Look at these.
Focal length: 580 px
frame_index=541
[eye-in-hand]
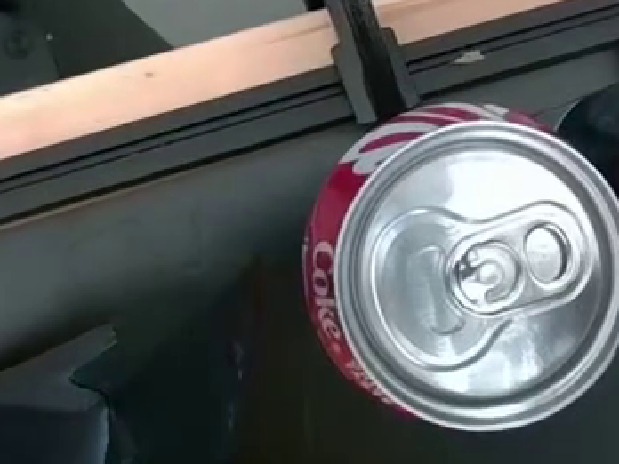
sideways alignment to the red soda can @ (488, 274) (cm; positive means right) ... 0.6
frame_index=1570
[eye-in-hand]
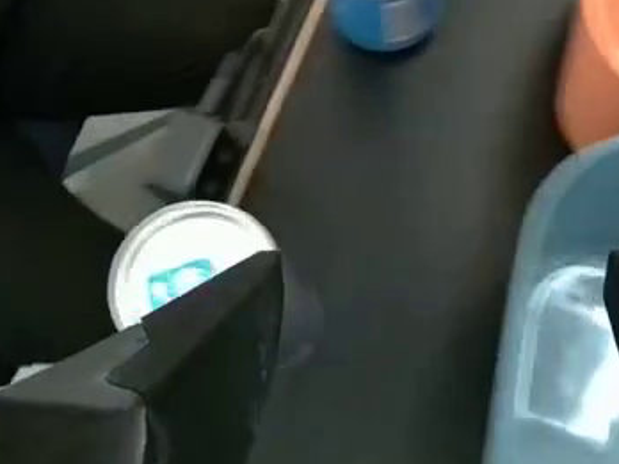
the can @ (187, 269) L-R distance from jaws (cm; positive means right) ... -7.3
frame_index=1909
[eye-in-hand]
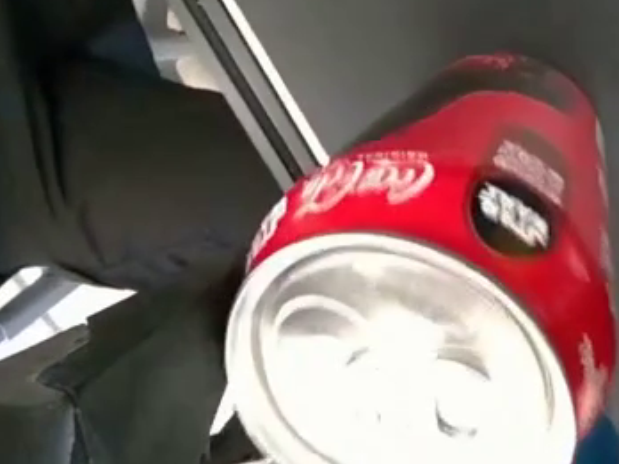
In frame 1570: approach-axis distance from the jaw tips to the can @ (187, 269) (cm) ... 6.2
